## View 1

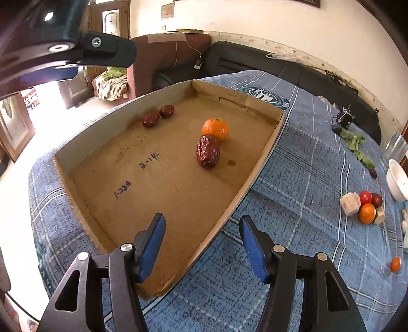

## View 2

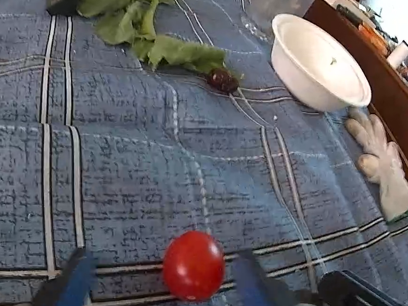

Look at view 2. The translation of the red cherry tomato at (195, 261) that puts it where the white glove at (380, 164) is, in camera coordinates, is 23.0 cm to the right, 4.9 cm up and 14.4 cm forward.
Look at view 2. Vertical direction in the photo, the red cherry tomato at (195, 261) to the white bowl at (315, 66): up.
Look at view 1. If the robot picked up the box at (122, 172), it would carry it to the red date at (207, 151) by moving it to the right in the frame.
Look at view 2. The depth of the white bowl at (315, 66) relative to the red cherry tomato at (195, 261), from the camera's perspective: farther.
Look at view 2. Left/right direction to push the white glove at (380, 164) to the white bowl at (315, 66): left.
